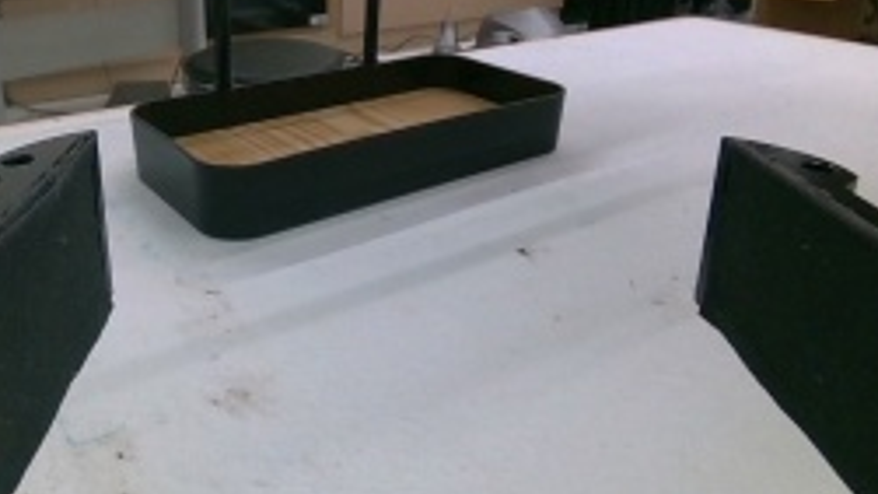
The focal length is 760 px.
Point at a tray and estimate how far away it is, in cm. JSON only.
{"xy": [418, 134], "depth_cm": 32.2}
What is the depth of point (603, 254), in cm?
28.2
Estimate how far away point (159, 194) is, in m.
0.32
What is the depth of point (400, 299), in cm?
25.2
